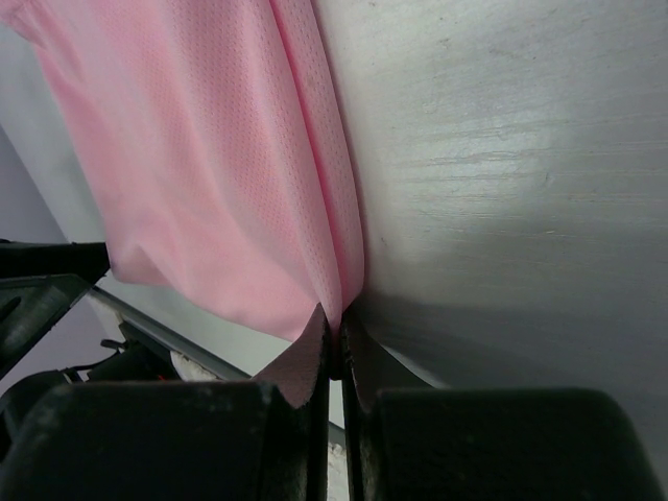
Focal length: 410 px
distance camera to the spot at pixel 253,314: 174 millimetres.
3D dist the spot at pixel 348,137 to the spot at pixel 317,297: 56 millimetres.
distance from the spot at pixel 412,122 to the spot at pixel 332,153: 26 millimetres.
